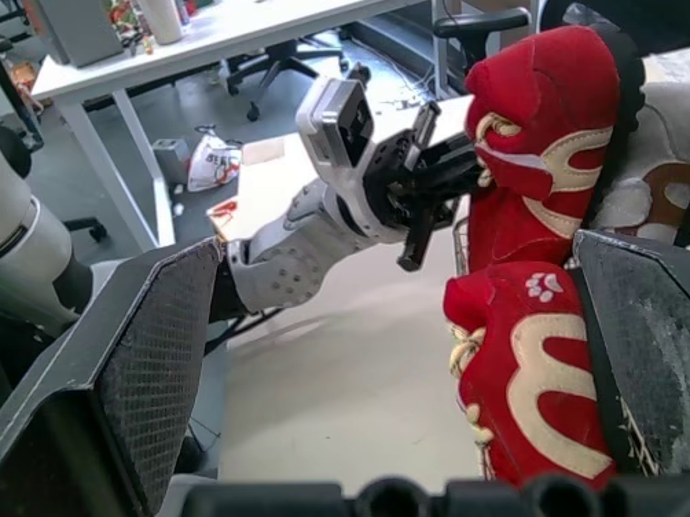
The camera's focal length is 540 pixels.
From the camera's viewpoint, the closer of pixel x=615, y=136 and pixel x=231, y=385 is pixel x=615, y=136.
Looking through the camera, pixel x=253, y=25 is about 1.297 m away.
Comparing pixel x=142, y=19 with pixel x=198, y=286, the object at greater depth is pixel x=142, y=19.
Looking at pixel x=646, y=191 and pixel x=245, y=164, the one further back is pixel x=245, y=164.
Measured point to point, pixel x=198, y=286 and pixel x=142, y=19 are 1.402 m apart.
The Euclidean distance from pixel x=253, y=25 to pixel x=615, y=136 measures 1.234 m.
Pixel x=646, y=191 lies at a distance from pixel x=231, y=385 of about 0.332 m.
